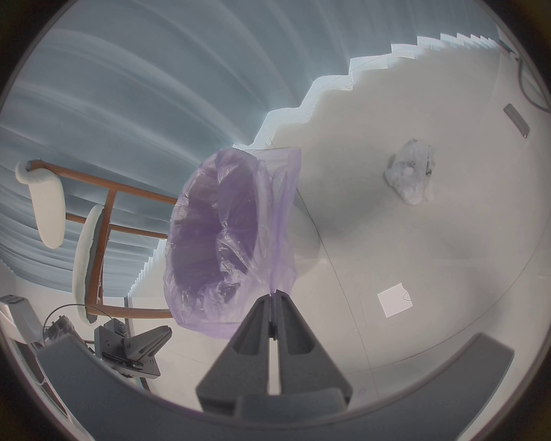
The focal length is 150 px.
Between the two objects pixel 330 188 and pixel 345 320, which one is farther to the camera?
pixel 330 188

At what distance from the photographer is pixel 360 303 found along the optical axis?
25.2 cm

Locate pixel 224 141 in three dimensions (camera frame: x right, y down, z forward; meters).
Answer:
(-0.196, -0.308, 0.517)

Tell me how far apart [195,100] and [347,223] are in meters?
0.505

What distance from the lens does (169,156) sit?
1.556ft

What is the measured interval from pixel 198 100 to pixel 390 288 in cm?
63.7

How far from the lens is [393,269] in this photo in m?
0.232

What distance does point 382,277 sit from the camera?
0.791ft

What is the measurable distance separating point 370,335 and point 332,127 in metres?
0.526

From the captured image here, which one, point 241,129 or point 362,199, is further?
point 241,129

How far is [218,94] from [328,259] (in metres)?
0.533

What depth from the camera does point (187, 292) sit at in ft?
0.505

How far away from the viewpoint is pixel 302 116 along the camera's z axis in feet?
1.452

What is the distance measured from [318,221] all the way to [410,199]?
0.205 metres

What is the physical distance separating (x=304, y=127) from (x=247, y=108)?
20.2 centimetres

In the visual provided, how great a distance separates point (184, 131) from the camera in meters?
0.393

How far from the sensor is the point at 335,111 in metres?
0.375

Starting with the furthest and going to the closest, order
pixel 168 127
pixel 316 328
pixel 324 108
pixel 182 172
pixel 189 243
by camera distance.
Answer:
pixel 182 172
pixel 324 108
pixel 168 127
pixel 316 328
pixel 189 243

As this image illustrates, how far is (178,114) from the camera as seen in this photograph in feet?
1.168

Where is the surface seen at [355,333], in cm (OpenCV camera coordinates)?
(16.7, 23.1, 23.7)

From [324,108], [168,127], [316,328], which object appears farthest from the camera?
[324,108]

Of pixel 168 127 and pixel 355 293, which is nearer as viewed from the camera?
pixel 355 293

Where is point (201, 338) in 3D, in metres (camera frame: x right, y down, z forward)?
(-0.317, 0.506, 0.496)
